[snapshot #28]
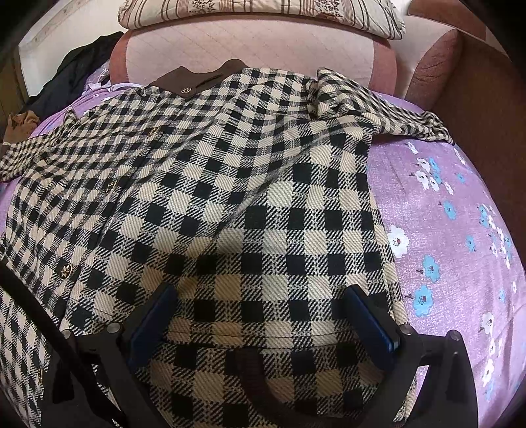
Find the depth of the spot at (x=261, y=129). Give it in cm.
The range from the camera to the spot at (x=261, y=129) is 19.7 centimetres.
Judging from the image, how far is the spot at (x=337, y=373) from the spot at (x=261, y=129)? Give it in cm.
The distance from the spot at (x=337, y=373) to the spot at (x=261, y=129) is 21.8 centimetres.
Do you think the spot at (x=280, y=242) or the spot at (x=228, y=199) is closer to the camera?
Between the spot at (x=280, y=242) and the spot at (x=228, y=199), the lens is nearest to the spot at (x=280, y=242).
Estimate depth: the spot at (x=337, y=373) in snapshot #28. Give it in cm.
The scene depth at the spot at (x=337, y=373) in snapshot #28 is 8.2 centimetres.
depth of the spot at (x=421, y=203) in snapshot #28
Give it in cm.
The spot at (x=421, y=203) in snapshot #28 lies at roughly 15.0 centimetres from the camera.
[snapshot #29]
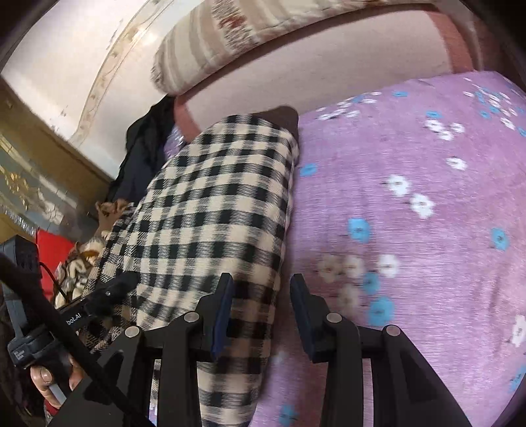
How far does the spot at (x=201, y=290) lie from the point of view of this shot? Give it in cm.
The spot at (x=201, y=290) is at a depth of 15.7 centimetres.
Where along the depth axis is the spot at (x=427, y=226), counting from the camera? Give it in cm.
The estimated depth of the spot at (x=427, y=226) from the camera is 13.6 centimetres.
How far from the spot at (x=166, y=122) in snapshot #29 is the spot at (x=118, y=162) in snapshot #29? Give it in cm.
A string stretched from the spot at (x=118, y=162) in snapshot #29 to the spot at (x=166, y=122) in snapshot #29 would measure 65.1 centimetres.
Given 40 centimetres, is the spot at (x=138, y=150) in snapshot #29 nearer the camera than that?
No
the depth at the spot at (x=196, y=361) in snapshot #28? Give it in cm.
As far as I can tell, the spot at (x=196, y=361) in snapshot #28 is 8.6 centimetres from the camera.
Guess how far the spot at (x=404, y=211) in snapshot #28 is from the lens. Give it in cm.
Measured from the camera, the spot at (x=404, y=211) in snapshot #28 is 14.5 centimetres away.
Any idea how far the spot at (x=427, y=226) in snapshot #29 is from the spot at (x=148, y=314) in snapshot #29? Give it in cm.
From the spot at (x=427, y=226) in snapshot #29 to the spot at (x=148, y=314) in snapshot #29 it is 27.1 centimetres.
